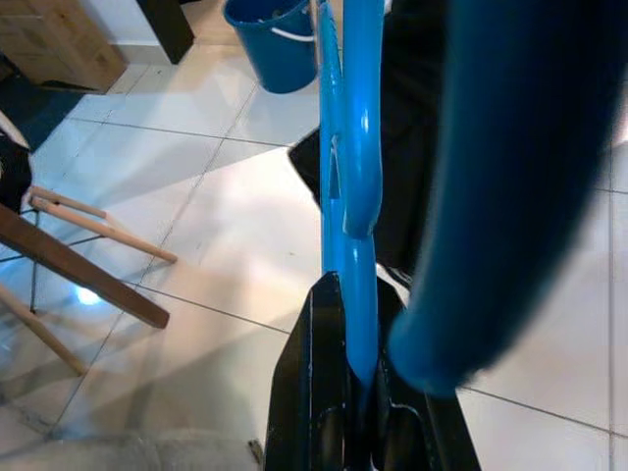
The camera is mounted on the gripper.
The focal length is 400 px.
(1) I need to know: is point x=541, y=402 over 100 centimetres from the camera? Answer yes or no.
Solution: no
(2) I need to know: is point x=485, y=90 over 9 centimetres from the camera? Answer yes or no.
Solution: no
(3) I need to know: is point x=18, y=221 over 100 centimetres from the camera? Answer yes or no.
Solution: no
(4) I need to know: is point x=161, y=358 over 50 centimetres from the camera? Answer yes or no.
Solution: yes
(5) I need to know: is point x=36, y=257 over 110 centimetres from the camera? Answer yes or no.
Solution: no
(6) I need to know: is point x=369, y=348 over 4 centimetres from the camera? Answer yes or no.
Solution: yes
